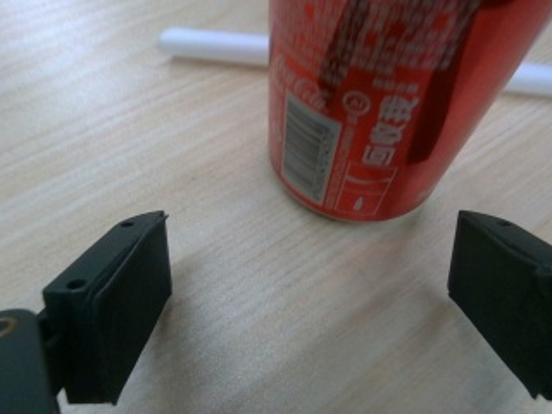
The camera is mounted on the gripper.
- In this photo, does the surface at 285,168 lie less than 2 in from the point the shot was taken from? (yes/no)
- No.
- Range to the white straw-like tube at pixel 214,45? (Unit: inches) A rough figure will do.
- 6 in.
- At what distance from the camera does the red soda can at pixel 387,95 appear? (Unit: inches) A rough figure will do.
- 3 in.
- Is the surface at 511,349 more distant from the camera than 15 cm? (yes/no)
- No.
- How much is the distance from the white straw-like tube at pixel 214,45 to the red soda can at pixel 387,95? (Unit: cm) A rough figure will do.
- 10 cm.
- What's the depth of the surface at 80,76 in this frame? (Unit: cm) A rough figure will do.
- 15 cm.
